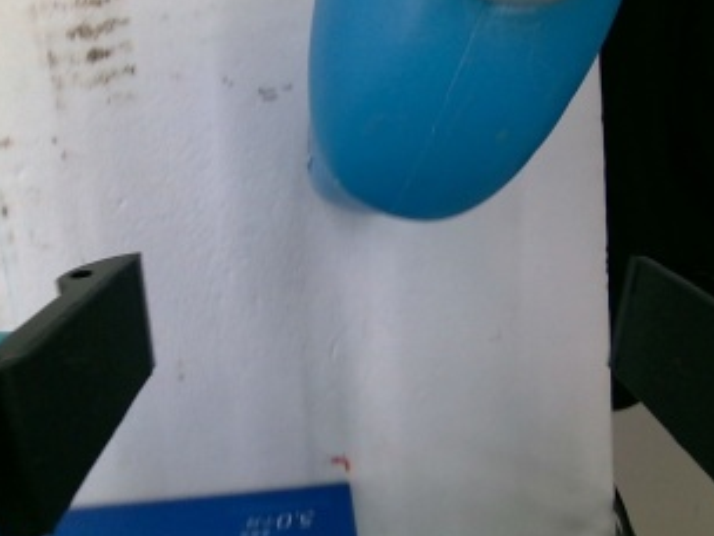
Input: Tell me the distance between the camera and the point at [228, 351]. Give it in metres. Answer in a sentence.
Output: The range from the camera to the point at [228, 351] is 0.253 meters.
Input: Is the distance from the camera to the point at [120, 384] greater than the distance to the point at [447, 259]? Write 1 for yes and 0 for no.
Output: 0
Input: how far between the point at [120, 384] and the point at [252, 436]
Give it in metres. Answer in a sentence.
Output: Measured point to point, the point at [120, 384] and the point at [252, 436] are 0.184 meters apart.
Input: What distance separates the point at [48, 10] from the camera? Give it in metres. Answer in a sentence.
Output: The range from the camera to the point at [48, 10] is 0.226 meters.
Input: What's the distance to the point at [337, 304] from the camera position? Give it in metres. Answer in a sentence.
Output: The point at [337, 304] has a depth from the camera of 0.255 meters.
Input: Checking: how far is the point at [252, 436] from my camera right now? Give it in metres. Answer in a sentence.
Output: From the lens, the point at [252, 436] is about 0.259 meters away.
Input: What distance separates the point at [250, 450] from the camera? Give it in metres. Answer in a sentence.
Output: Relative to the camera, the point at [250, 450] sits at a depth of 0.260 meters.
